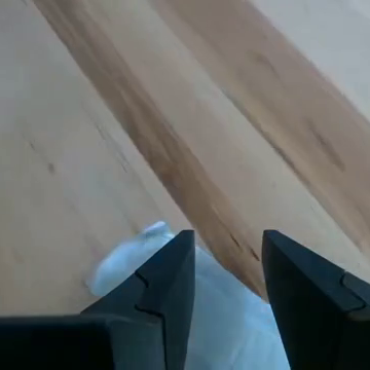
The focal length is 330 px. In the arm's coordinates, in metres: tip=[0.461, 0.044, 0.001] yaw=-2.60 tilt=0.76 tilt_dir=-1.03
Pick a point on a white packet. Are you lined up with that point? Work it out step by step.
White packet: pixel (123, 264)
Spot straight below the gripper: (231, 248)
Error right in the picture ≈ -0.038 m
Error up in the picture ≈ -0.006 m
Picture right, in the arm's axes = (cos(yaw), sin(yaw)) = (cos(-2.60), sin(-2.60)) = (-0.857, -0.516)
Picture up, in the arm's axes = (-sin(yaw), cos(yaw)) = (0.516, -0.857)
Move = error right × picture right + error up × picture up = -0.038 × (-0.857, -0.516) + (-0.006) × (0.516, -0.857) = (0.029, 0.025) m
Target = tip + move = (0.461, 0.044) + (0.029, 0.025) = (0.490, 0.069) m
Length of the move = √(0.029² + 0.025²) = 0.038 m
Lined up (within 0.02 m)? 0.038 ≥ 0.02, so no
